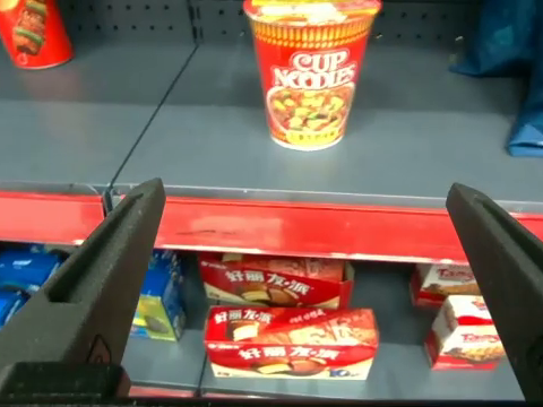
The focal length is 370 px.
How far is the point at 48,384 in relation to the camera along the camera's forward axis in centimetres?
6.1

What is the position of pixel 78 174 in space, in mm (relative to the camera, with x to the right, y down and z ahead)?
(-151, -22, 297)

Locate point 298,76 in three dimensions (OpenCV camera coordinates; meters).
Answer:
(0.019, -0.088, 0.258)

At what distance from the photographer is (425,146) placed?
0.312m

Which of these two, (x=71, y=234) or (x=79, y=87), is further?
(x=79, y=87)

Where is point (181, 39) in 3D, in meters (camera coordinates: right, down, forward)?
(-0.118, -0.216, 0.494)

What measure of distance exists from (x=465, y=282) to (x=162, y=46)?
57.1cm

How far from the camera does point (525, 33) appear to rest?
0.354m

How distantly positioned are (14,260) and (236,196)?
50.3cm

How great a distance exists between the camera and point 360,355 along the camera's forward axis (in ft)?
1.692

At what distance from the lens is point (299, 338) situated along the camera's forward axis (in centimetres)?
51.0

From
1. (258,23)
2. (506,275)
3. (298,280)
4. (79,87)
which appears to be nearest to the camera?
(506,275)

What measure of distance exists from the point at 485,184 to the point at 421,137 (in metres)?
0.071

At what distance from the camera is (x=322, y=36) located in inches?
9.35

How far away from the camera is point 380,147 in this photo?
312mm

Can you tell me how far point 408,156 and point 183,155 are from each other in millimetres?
185

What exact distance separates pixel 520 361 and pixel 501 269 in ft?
0.071

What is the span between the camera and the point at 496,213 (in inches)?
4.16

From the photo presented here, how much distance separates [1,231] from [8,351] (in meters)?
0.291

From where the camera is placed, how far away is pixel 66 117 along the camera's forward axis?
1.187ft

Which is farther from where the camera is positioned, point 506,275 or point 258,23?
point 258,23

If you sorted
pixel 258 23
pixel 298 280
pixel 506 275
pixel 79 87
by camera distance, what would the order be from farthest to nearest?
pixel 298 280 > pixel 79 87 > pixel 258 23 > pixel 506 275

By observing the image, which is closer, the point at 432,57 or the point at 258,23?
the point at 258,23
